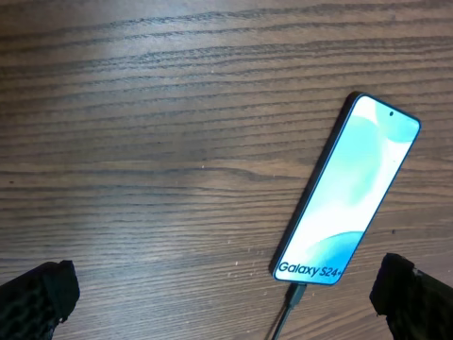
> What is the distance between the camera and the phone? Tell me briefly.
The range from the camera to the phone is 22.7 cm.
